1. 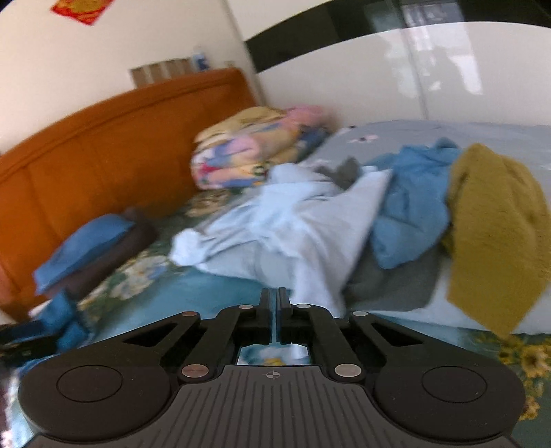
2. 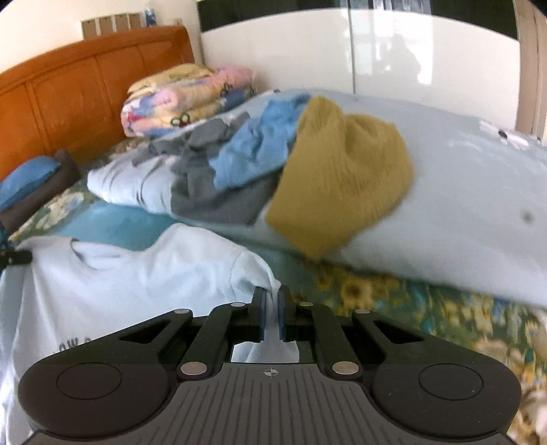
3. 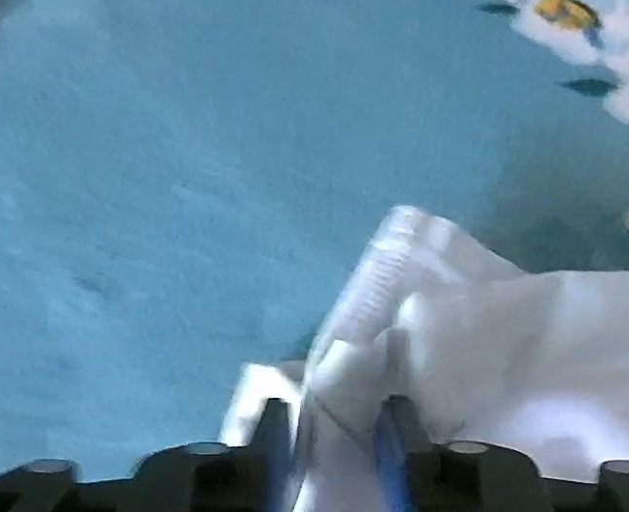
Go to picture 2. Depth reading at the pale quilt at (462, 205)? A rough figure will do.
Approximately 11 in

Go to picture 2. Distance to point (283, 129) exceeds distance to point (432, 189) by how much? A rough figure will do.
Approximately 3 in

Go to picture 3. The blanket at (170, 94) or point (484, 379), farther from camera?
The blanket at (170, 94)

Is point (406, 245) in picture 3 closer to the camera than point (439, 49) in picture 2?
Yes

